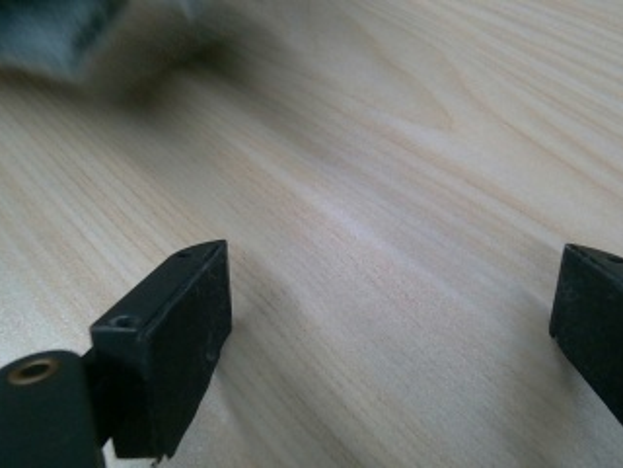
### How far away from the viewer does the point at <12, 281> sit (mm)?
Seen from the camera, the point at <12, 281> lies at a depth of 116 mm.

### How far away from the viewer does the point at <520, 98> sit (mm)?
Seen from the camera, the point at <520, 98> lies at a depth of 134 mm.

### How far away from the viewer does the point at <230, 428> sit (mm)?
Seen from the camera, the point at <230, 428> lies at a depth of 94 mm.

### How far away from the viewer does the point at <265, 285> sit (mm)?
Seen from the camera, the point at <265, 285> lies at a depth of 109 mm.

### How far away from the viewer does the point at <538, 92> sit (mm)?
Seen from the camera, the point at <538, 92> lies at a depth of 135 mm.

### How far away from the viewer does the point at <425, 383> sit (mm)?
Seen from the camera, the point at <425, 383> lies at a depth of 94 mm.

